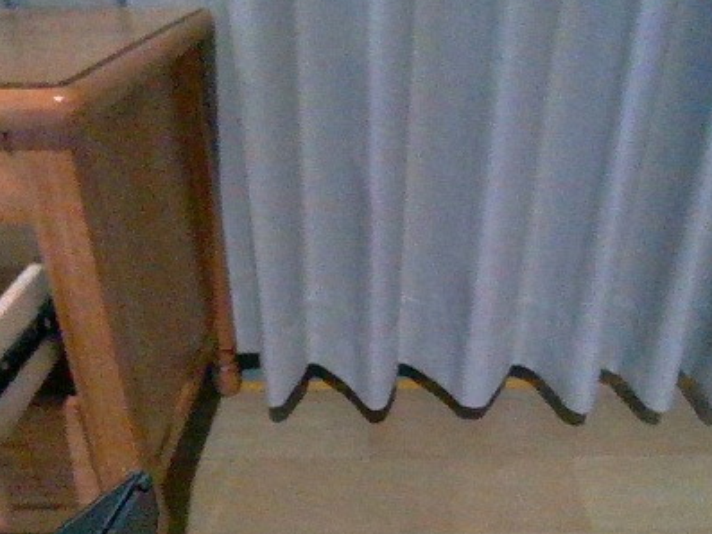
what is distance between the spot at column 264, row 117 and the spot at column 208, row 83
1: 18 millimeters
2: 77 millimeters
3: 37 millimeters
2

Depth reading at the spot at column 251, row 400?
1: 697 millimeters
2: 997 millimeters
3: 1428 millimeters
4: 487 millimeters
2

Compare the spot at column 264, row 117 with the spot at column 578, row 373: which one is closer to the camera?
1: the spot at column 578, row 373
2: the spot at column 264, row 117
2

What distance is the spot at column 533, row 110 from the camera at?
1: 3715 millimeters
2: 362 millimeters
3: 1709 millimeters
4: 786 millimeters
4

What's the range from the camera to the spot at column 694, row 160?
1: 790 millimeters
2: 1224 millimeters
1

